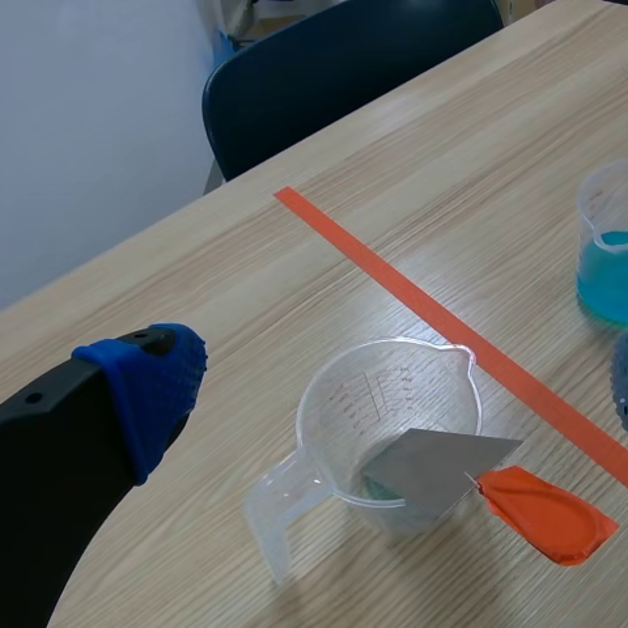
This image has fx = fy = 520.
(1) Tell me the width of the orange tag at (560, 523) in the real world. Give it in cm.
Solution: 1.8cm
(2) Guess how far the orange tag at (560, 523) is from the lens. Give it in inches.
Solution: 5.8in
